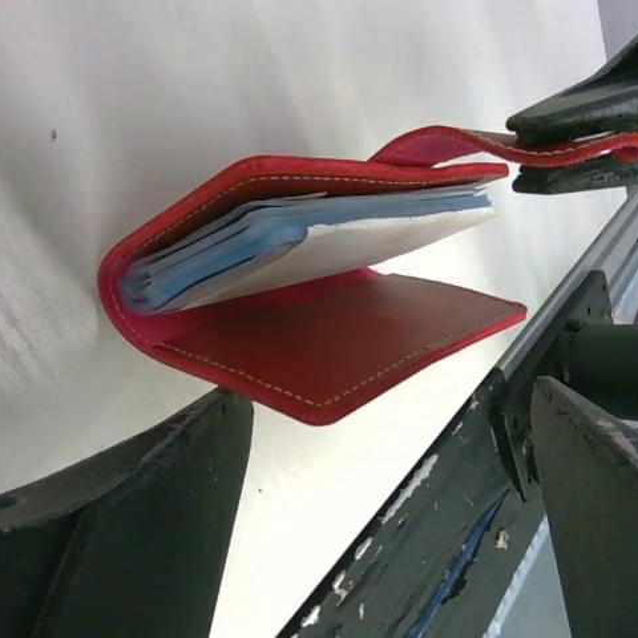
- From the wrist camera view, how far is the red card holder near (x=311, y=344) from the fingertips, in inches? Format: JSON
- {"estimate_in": 1.0}
